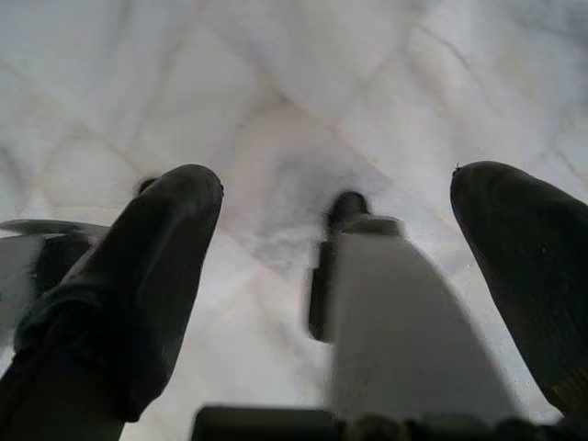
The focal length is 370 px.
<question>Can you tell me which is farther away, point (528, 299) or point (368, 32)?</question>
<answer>point (368, 32)</answer>
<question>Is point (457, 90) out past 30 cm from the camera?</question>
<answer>yes</answer>
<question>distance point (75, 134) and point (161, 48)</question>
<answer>19.1 cm</answer>
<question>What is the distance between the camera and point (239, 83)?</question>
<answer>56.7 cm</answer>
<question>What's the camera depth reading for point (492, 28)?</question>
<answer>54.2 cm</answer>
